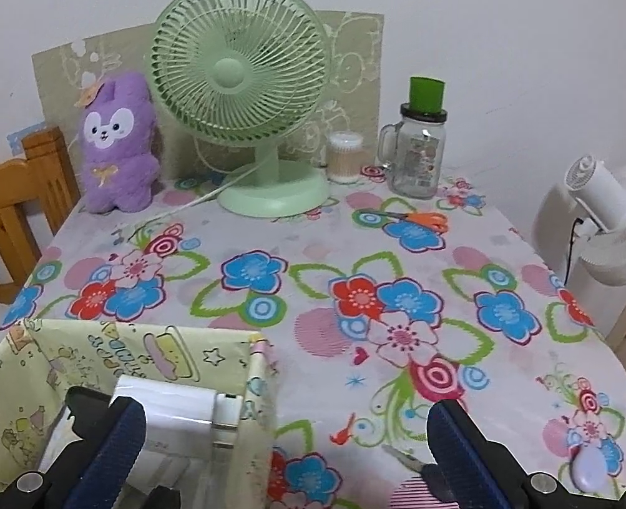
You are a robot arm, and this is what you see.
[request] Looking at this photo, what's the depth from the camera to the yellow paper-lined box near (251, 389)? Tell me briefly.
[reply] About 19.2 cm from the camera.
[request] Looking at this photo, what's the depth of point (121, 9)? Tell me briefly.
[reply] About 46.8 cm from the camera.
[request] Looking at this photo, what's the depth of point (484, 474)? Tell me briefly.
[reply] About 7.2 cm from the camera.
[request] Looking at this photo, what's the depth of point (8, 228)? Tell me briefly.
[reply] About 59.2 cm from the camera.
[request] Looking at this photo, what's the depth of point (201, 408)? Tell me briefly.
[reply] About 17.9 cm from the camera.
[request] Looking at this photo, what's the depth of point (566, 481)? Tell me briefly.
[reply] About 22.0 cm from the camera.
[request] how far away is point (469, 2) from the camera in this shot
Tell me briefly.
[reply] Maybe 53.4 cm.
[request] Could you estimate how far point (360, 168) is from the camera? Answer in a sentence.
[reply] It's 63.2 cm away.
